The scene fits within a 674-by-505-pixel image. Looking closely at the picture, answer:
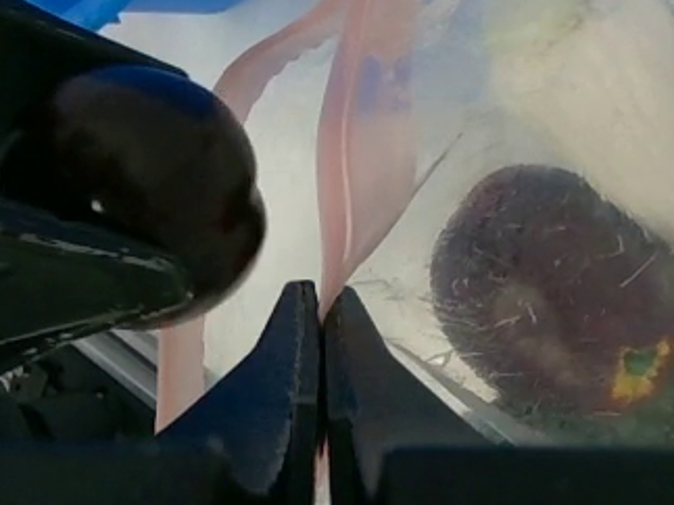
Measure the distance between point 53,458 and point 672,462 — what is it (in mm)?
26

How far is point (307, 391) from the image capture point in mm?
97

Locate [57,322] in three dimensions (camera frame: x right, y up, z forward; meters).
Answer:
(-0.059, -0.015, 0.173)

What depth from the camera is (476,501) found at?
34mm

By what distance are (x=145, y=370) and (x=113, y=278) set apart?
0.421m

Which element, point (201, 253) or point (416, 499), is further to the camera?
point (201, 253)

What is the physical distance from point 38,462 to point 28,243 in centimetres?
13.0

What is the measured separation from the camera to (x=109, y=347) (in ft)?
1.890

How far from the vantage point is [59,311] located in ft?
0.561

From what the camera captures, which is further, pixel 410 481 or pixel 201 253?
pixel 201 253

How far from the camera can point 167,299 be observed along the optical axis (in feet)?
0.573

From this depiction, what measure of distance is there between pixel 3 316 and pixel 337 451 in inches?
4.43

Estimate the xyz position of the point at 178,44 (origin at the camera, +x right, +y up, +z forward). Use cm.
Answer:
(-10.5, 13.8, 53.2)

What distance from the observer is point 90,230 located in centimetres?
16.6

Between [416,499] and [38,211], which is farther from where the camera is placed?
[38,211]

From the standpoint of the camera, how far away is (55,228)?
160 millimetres

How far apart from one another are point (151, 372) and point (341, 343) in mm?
481

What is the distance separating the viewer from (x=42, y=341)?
0.175 meters

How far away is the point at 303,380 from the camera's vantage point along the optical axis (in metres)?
0.099

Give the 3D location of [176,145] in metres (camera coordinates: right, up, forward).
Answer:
(-0.035, 0.024, 0.177)

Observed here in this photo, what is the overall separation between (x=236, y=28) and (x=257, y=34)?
0.056 ft
